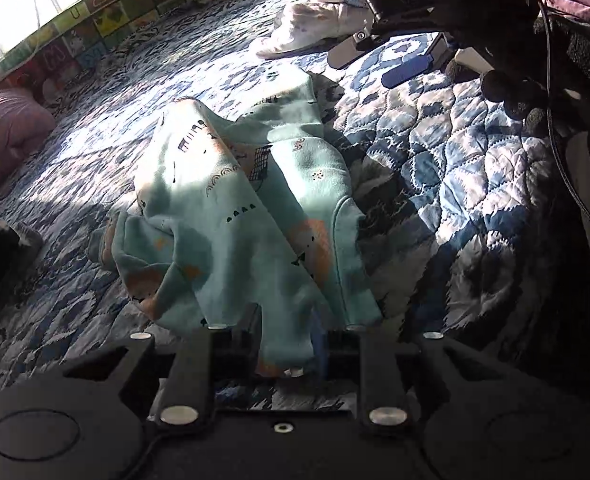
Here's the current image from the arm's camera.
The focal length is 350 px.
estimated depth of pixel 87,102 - 107 centimeters.
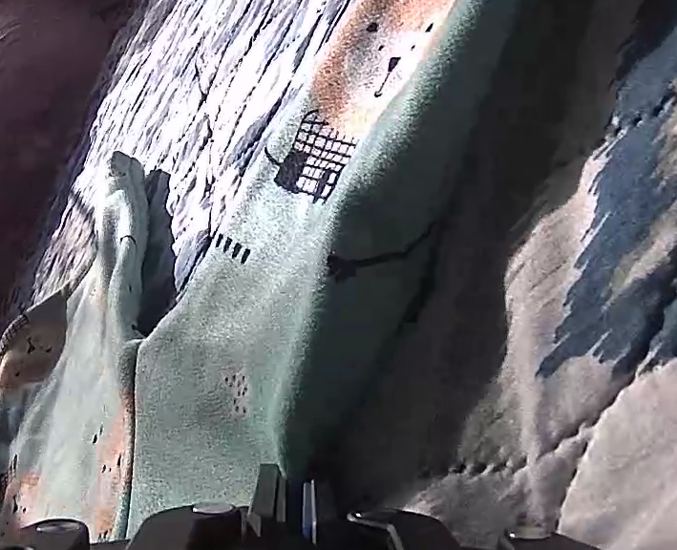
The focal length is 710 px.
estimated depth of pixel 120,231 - 36 centimeters.
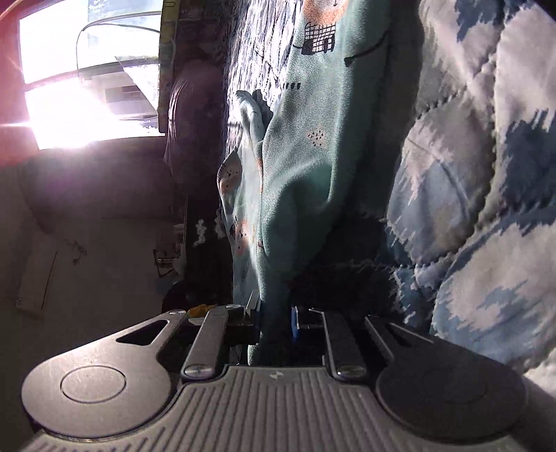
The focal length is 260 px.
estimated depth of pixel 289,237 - 13 centimeters.
